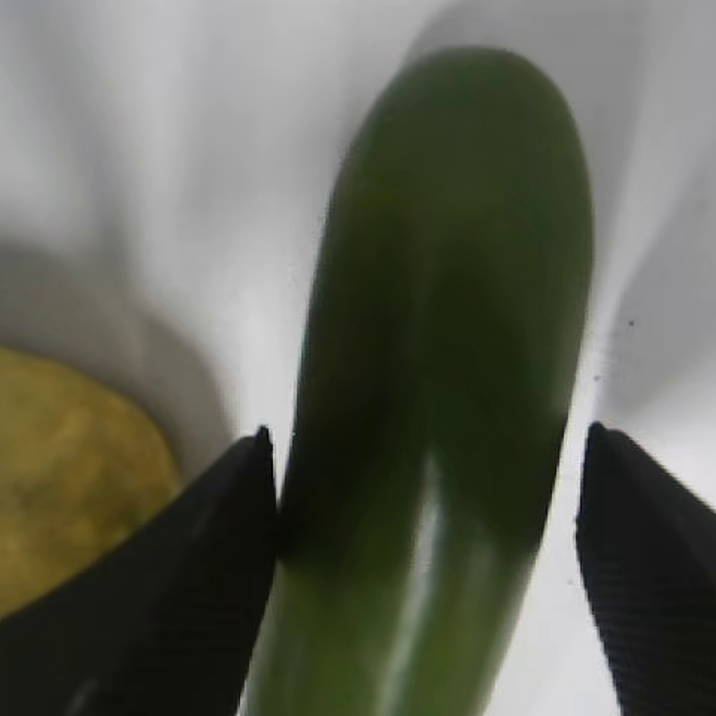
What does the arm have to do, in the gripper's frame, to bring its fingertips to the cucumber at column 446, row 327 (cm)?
0.2 cm to the right, 3.4 cm up, 1.2 cm back

